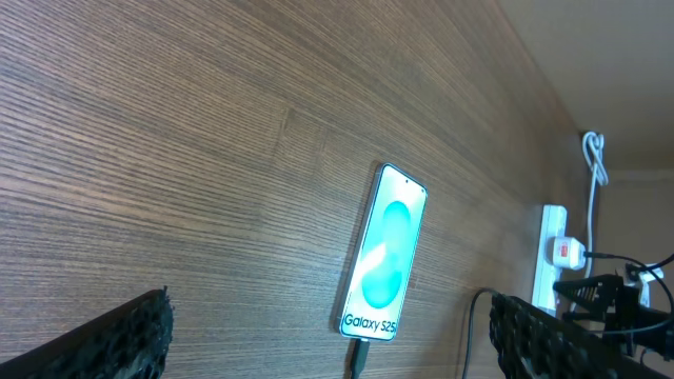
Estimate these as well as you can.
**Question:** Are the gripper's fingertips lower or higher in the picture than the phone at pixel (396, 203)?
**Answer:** lower

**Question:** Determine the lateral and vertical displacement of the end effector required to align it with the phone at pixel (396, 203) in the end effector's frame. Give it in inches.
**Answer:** 2.1 in to the right; 2.9 in down

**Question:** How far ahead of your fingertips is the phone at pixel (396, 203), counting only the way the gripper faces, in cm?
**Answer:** 19.8 cm

